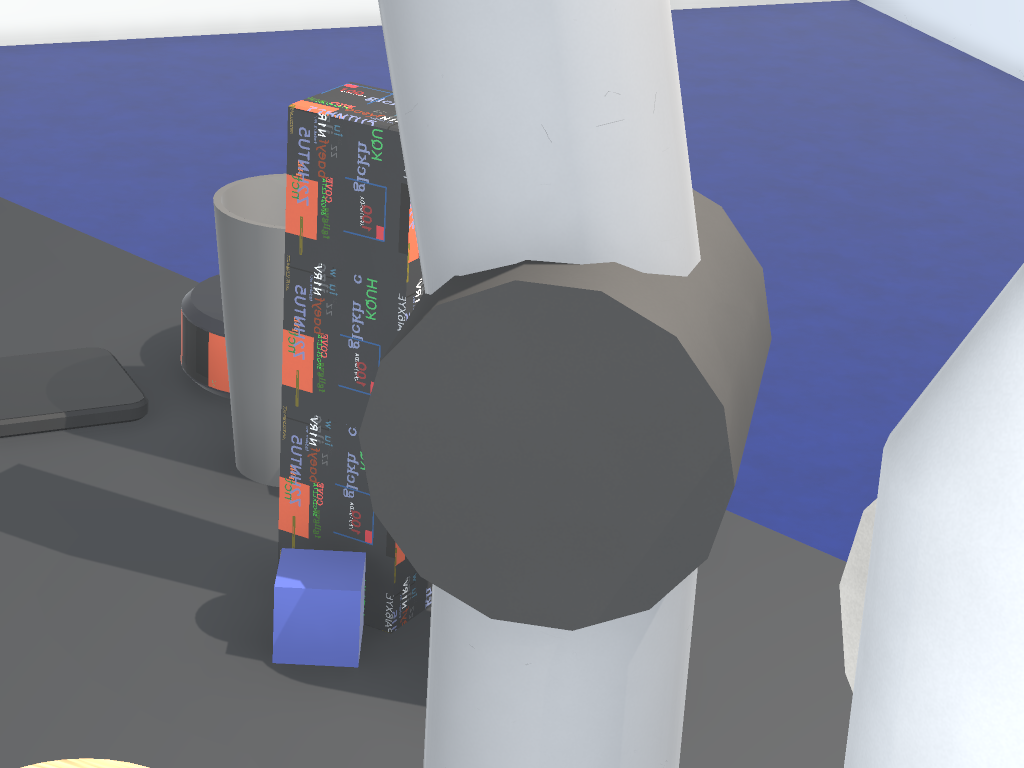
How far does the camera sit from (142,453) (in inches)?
40.64

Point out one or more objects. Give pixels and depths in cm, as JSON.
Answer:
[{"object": "cube", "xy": [319, 607], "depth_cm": 86.9}]

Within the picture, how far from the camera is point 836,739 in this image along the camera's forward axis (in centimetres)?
85.1

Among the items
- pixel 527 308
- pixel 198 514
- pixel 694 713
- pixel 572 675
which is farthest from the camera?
pixel 198 514

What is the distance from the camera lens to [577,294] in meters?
0.586

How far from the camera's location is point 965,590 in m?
0.467

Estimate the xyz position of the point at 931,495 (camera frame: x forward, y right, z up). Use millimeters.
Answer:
(472, 79, -21)

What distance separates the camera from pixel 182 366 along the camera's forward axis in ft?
3.630

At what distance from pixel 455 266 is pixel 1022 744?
0.665ft

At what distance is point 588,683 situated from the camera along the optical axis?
64.3 cm

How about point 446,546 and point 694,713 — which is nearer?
point 446,546

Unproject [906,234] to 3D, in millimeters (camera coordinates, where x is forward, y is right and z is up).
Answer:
(3541, 555, 210)

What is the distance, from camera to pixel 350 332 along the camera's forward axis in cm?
86.8

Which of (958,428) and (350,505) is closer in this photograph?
(958,428)

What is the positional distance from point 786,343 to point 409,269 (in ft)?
7.577

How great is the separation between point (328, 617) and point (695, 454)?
30.2 cm

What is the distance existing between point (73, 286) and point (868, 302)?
2.183m

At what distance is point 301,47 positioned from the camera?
4.271m
